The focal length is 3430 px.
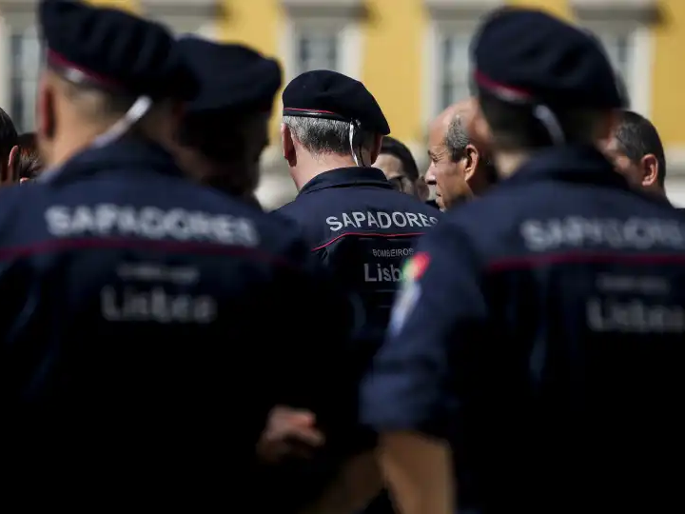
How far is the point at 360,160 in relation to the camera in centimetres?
954

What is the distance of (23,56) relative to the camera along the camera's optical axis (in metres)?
61.0

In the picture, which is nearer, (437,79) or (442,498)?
(442,498)

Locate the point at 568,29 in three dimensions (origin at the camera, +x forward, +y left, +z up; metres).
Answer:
(5.73, -0.38, 0.38)

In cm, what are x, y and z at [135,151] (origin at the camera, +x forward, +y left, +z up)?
(562, 34, 17)

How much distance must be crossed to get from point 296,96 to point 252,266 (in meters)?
3.96

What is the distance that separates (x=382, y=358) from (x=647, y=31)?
56353 mm

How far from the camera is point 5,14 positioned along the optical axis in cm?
6053

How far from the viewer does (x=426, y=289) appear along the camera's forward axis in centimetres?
532

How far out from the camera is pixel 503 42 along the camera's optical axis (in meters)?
5.69

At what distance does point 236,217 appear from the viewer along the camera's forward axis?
5.61 m

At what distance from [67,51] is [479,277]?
2.59 ft

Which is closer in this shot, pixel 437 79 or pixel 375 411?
pixel 375 411

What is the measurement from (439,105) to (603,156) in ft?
181

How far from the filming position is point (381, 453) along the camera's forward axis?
5776mm

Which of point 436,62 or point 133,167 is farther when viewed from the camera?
point 436,62

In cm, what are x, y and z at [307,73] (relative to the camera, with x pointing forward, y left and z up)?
(962, 10, 51)

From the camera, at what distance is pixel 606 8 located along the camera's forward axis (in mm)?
60991

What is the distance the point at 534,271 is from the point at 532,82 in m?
0.37

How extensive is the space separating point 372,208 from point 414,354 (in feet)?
12.1

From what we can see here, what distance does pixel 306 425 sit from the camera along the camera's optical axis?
19.1ft
